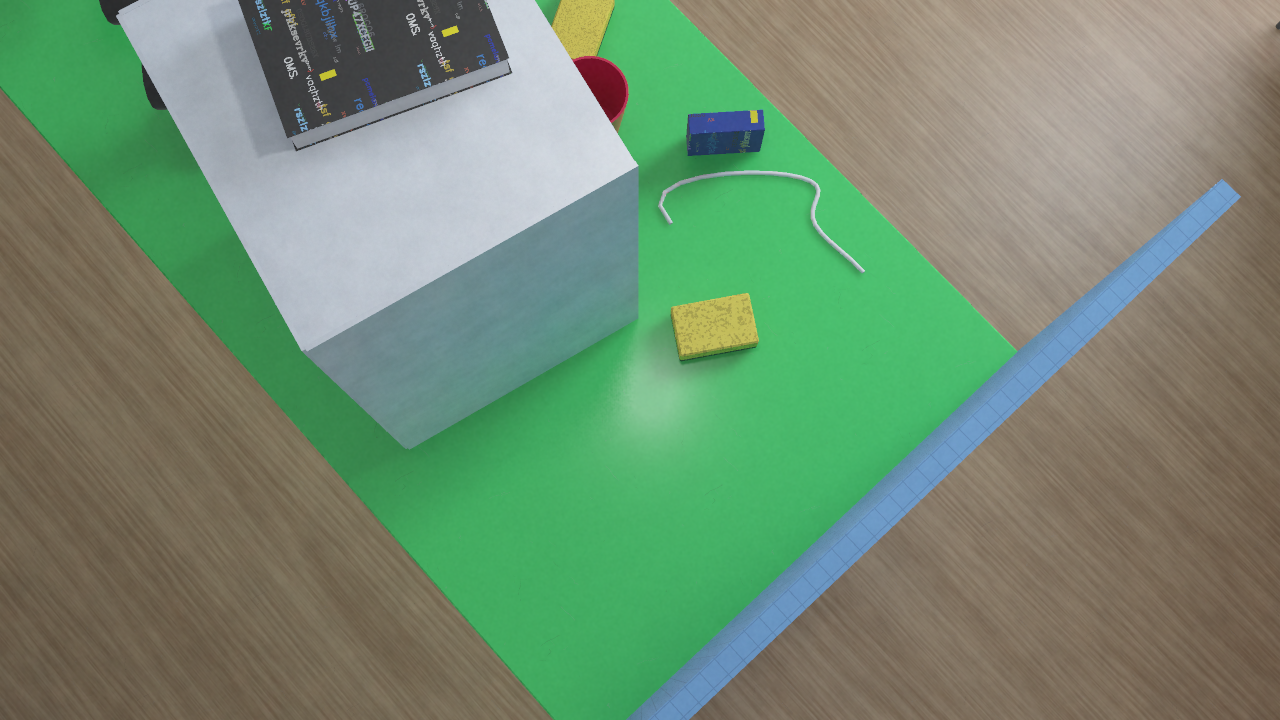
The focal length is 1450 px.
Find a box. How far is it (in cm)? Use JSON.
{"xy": [725, 132], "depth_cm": 170.3}
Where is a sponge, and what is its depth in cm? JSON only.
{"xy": [714, 327], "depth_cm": 169.9}
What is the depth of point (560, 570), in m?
1.670
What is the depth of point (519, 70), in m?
1.226
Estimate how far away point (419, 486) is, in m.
1.690
